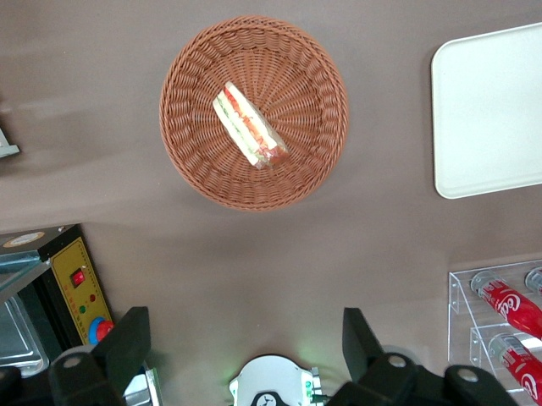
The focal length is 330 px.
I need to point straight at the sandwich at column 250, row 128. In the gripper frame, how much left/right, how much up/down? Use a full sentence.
It's 1.9 centimetres left and 11.3 centimetres up in the gripper's frame.

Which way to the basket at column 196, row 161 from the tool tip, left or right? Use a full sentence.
To grasp the basket at column 196, row 161, the jaws have to slide left.

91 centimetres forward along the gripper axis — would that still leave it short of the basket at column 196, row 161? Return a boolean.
false

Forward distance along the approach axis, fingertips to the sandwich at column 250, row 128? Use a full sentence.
The approach-axis offset between the TCP and the sandwich at column 250, row 128 is 32.4 centimetres.

